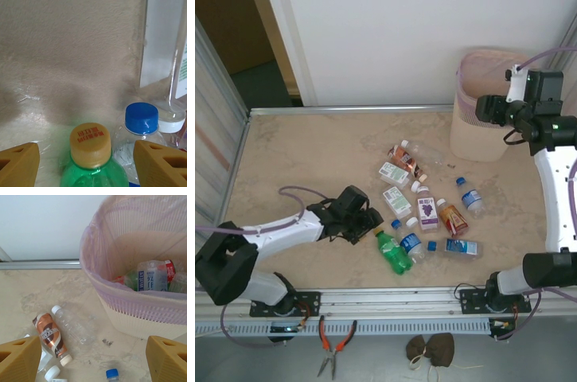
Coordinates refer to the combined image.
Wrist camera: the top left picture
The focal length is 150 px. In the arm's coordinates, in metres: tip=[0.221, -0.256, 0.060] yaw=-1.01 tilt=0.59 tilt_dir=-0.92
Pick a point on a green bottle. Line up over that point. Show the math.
Green bottle: pixel (90, 171)
Spot straight below the gripper: (56, 116)
Gap right in the image ~ 0.006 m
Gap up in the image ~ -0.026 m
Image right, in the arm's axes = (cos(yaw), sin(yaw)) = (cos(-1.01), sin(-1.01)) = (0.532, -0.847)
Image up, in the arm's axes = (-sin(yaw), cos(yaw)) = (0.847, 0.532)
Move = gap right * image right + gap up * image up = 0.006 * (0.532, -0.847) + (-0.026) * (0.847, 0.532) = (-0.019, -0.019) m
Target = tip + move = (0.221, -0.256) + (-0.019, -0.019) = (0.202, -0.275) m
Distance to move = sqrt((-0.019)**2 + (-0.019)**2) = 0.027 m
Lined up already (within 0.02 m)? 0.027 >= 0.02, so no
